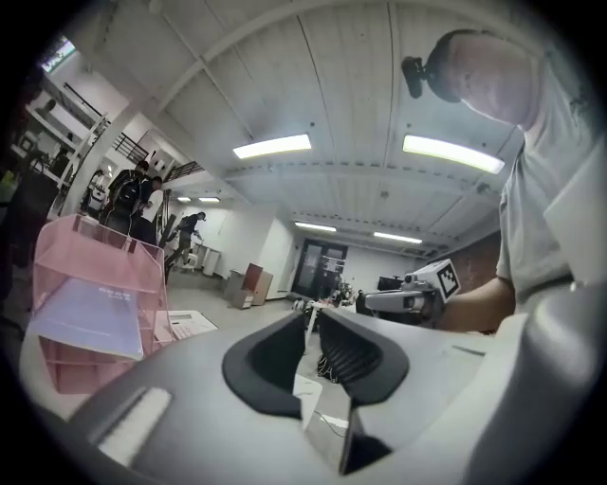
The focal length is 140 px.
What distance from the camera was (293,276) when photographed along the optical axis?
5257mm

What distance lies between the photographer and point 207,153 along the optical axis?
2.45 metres

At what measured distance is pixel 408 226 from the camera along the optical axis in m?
3.26

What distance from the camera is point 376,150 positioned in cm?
164.4

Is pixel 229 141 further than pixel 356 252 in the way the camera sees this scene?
No

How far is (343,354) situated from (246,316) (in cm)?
298.7

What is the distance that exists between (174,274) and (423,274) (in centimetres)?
373.0

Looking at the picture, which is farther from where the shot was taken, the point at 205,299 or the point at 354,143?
the point at 205,299

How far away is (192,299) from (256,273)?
5.000 feet

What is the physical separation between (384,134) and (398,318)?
6.627 feet

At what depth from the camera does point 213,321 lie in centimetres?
177.5

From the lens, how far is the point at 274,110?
143.6cm

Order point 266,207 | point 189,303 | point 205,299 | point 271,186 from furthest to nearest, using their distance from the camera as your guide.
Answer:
point 266,207 → point 271,186 → point 205,299 → point 189,303

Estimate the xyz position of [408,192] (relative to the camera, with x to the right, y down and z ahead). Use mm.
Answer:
(1835, -865, 2189)

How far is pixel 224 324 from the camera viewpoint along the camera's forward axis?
6.006ft

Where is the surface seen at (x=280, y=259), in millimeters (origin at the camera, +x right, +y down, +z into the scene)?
(-817, 581, 4405)

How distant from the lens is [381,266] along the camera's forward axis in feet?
14.92
